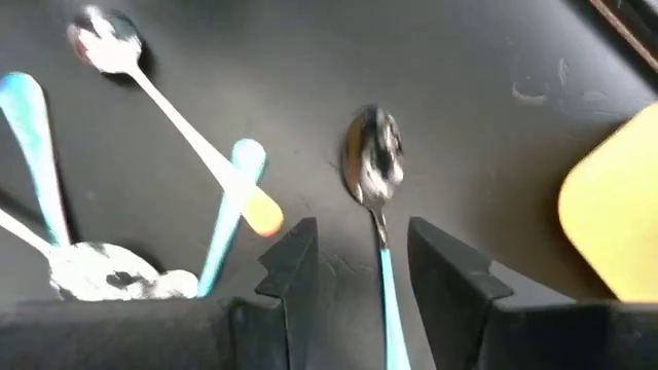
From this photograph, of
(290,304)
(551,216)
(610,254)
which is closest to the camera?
(290,304)

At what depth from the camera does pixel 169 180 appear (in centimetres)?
18.4

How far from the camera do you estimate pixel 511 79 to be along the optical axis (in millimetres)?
211

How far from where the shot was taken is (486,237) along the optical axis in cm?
19.1

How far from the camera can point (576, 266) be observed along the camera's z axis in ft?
0.627

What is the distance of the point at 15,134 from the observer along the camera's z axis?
0.182 metres

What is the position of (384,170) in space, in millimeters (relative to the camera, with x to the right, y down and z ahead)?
(31, -8, 186)

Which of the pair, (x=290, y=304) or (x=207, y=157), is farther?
(x=207, y=157)

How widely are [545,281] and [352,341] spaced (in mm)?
115

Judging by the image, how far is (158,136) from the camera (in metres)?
0.188

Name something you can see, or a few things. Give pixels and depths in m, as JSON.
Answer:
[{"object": "silver-bowled spoon", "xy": [372, 163], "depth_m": 0.182}]

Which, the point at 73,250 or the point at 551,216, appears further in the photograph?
the point at 551,216

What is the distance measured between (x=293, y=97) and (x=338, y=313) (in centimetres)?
12.5

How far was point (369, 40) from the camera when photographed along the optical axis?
0.687ft

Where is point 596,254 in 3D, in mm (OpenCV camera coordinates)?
(141, 37, 173)

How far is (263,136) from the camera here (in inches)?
7.58

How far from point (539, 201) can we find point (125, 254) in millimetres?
231

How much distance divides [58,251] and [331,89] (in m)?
0.170
